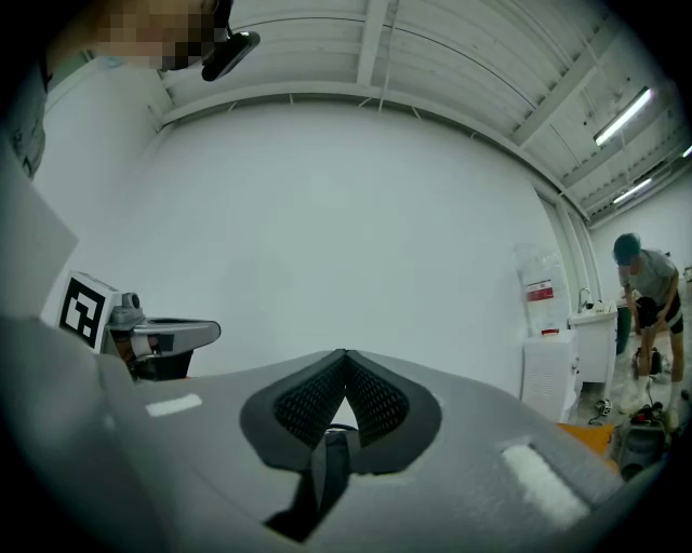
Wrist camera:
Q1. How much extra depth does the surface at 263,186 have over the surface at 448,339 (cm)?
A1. 11.3

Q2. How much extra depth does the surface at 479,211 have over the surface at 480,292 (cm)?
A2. 14.5

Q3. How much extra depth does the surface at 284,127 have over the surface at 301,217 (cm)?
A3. 17.9

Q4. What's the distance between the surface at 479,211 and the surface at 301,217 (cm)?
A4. 102.6

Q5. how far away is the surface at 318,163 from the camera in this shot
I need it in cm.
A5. 76.3

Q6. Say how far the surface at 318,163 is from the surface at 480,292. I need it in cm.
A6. 104.4

